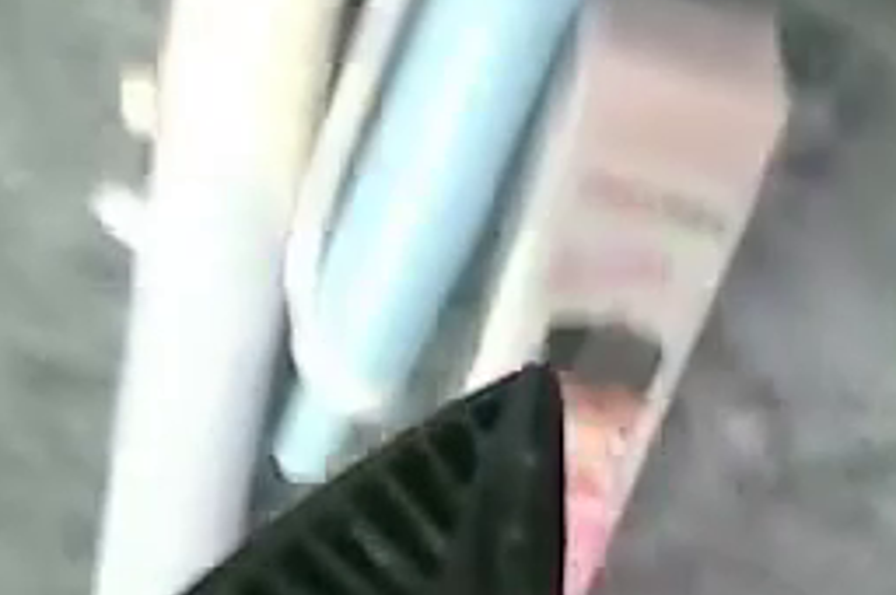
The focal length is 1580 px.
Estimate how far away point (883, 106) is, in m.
0.134
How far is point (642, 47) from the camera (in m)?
0.120
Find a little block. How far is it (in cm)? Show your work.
Position in the image: (642, 208)
Edge pixels: (501, 272), (694, 345)
Size in pixels = √((694 − 501)² + (345 − 272)²) = 206 px
True size ≈ 1.7 cm
Distance from the camera = focal length × true size / size in pixels = 1580 × 1.7 / 206 = 13.0 cm
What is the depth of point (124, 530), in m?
0.150
